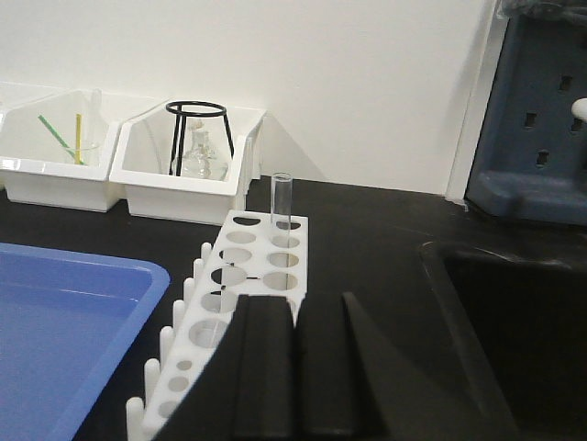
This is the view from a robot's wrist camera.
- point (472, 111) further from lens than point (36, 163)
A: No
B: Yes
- B
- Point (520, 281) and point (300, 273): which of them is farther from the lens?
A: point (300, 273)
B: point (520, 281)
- B
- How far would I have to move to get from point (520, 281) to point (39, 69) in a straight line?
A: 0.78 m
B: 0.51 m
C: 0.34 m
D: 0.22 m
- A
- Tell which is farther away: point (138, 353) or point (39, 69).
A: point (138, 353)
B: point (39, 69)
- B
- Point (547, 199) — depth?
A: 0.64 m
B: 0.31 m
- A
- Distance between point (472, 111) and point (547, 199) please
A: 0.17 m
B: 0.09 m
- A
